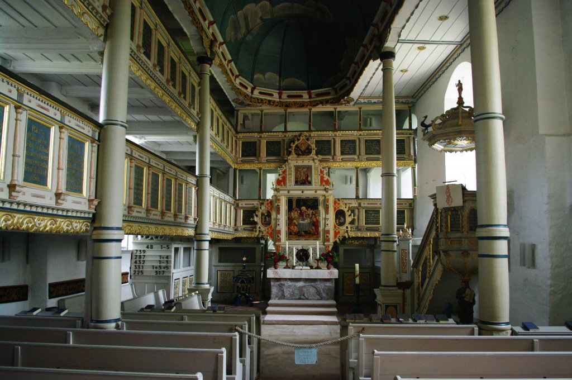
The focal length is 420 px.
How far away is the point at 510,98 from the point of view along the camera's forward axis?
980cm

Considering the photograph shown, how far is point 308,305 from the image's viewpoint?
546 inches

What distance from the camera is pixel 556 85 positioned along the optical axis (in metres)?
8.78

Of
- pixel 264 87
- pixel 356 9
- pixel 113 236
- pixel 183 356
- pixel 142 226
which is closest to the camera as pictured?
pixel 183 356

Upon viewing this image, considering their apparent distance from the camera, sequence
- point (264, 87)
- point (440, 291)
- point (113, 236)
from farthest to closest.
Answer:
point (264, 87)
point (440, 291)
point (113, 236)

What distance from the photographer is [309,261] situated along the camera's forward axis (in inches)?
601

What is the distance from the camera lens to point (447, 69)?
14078 millimetres

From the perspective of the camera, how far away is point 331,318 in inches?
500

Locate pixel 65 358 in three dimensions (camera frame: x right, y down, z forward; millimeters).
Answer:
(-2252, 1717, 4230)

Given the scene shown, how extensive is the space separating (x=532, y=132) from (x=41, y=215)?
30.4ft

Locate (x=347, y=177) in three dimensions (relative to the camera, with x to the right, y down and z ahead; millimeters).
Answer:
(2953, -601, 19859)

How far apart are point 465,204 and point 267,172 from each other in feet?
39.6

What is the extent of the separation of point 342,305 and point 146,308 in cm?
1020

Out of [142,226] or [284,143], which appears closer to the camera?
[142,226]

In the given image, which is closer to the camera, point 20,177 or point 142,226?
point 20,177

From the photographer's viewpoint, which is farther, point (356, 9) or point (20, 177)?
point (356, 9)

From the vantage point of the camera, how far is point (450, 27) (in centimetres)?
1198

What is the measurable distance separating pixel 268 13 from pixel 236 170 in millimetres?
6386

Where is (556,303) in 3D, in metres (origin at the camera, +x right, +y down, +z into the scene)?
(5.41, 2.27, 8.31)

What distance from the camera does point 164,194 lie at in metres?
8.57

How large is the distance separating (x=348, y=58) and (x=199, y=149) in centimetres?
744

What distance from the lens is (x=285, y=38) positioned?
1650 centimetres

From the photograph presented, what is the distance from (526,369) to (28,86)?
19.7 feet
